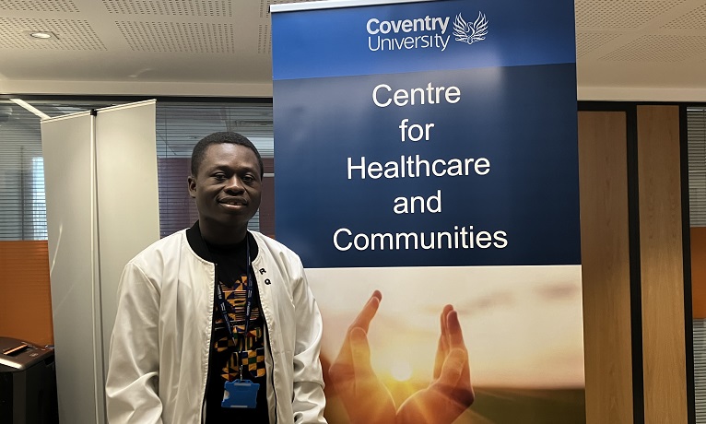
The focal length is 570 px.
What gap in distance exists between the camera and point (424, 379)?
5.61ft

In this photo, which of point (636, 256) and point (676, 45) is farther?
point (636, 256)

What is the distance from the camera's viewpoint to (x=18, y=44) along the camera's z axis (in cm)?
299

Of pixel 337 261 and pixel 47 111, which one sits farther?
pixel 47 111

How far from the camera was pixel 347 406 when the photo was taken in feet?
5.68

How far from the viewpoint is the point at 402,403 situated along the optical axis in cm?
172

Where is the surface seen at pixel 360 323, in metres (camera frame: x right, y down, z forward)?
(0.02, 0.34, 1.74)

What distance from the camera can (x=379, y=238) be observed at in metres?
1.75

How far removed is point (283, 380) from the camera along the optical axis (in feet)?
5.17

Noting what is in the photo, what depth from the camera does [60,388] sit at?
3.05 m

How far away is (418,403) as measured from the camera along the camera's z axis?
1713 millimetres

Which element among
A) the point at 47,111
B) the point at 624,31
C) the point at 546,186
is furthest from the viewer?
the point at 47,111

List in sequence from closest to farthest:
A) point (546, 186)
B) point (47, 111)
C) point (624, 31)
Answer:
1. point (546, 186)
2. point (624, 31)
3. point (47, 111)

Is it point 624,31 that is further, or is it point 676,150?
point 676,150

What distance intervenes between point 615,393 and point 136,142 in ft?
11.4

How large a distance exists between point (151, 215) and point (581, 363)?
2.12m

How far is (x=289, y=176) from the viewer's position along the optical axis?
177cm

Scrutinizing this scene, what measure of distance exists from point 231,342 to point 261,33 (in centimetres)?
190

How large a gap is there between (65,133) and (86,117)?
0.52 ft

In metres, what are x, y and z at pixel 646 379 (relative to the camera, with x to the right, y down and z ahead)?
(2.04, 1.16, 3.94)

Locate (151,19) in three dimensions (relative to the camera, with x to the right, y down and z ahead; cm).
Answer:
(-97, -92, 272)

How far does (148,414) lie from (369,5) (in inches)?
52.5

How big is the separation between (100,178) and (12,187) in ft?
3.84
